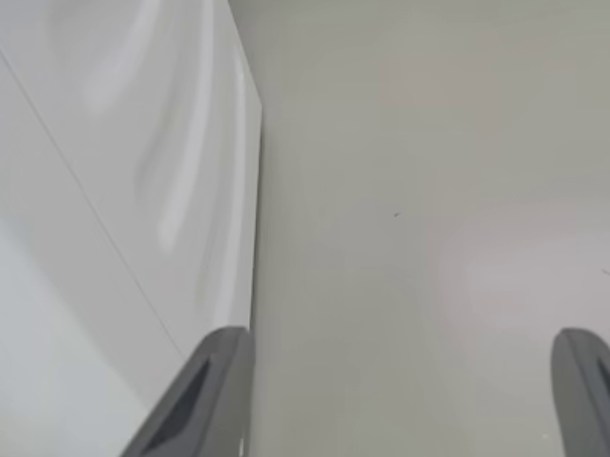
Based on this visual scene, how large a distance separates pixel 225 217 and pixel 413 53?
14.74 inches

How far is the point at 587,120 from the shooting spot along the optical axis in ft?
2.327

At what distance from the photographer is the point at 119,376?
0.360 metres

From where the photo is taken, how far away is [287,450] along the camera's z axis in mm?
534

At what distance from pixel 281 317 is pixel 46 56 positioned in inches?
13.11

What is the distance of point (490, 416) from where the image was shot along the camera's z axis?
51.4 cm

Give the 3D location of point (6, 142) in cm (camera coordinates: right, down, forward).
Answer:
(-11.0, -3.1, 29.5)

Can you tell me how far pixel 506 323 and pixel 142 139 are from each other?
0.303 metres

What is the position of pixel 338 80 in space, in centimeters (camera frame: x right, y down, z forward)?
(3.7, -16.1, 85.0)

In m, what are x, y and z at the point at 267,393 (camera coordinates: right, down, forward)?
(-0.029, 0.126, 0.572)

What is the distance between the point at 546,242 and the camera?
614 mm

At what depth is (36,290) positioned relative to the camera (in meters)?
0.313

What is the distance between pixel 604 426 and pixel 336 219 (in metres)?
0.611

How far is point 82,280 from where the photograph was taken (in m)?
0.331

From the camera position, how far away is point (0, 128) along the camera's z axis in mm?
292

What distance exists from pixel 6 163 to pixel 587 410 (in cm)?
25.3

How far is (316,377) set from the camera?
57.2 cm
